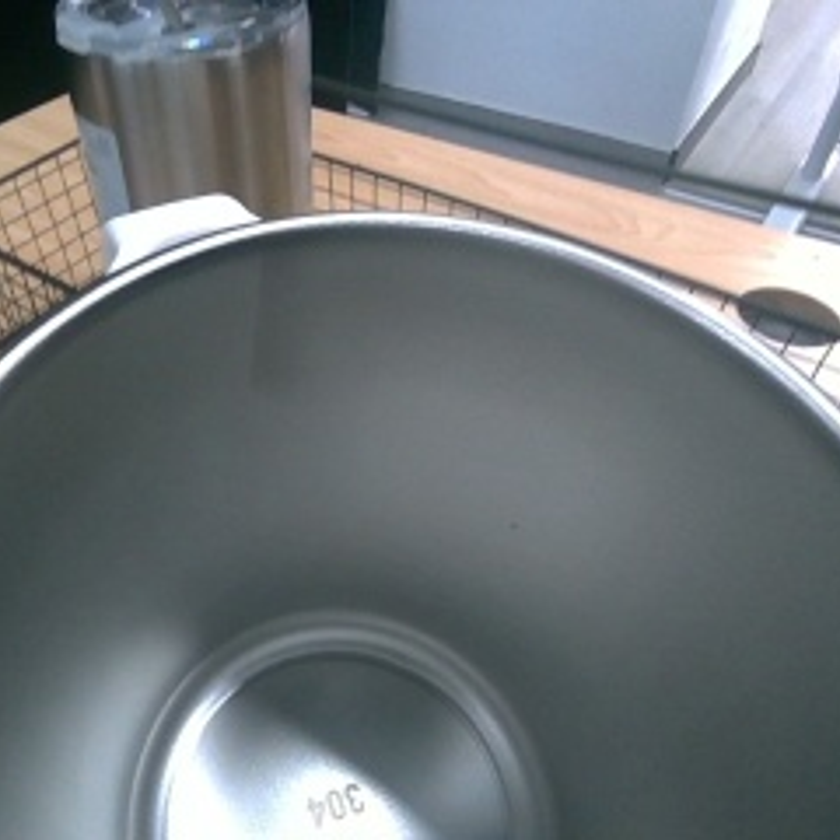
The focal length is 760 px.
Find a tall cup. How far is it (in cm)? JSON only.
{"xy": [187, 68], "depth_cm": 24.1}
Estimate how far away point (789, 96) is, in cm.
201.4
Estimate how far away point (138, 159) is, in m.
0.259
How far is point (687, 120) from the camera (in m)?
1.681
